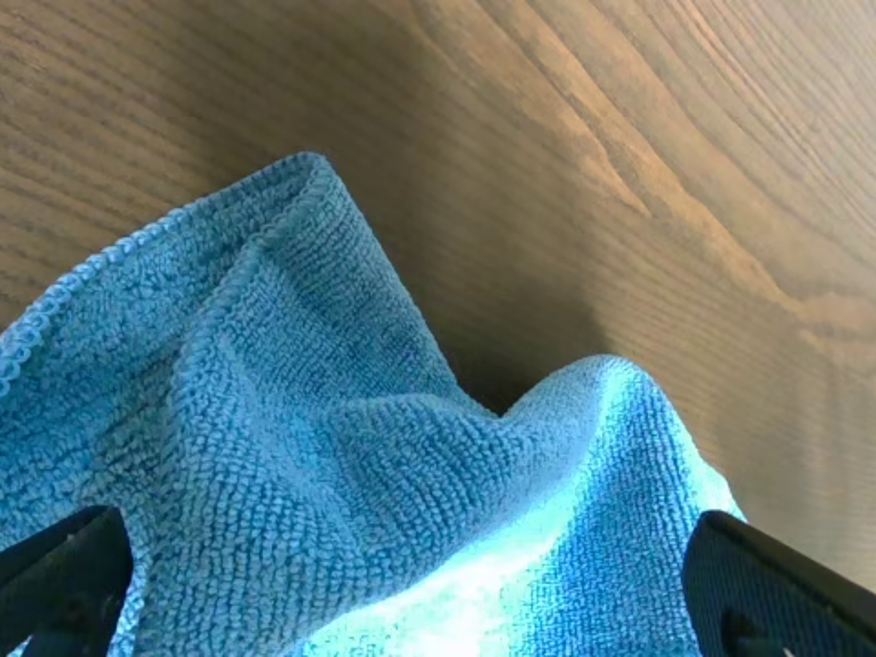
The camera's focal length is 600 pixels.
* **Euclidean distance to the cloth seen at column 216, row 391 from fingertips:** 5 cm
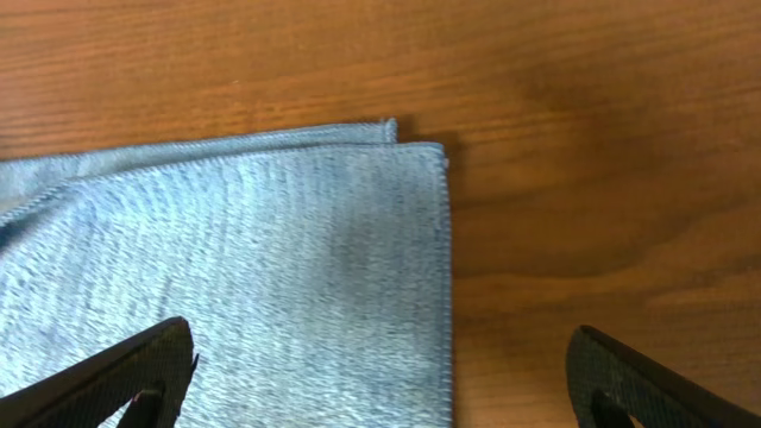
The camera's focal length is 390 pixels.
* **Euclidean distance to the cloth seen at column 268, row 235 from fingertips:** 10 cm
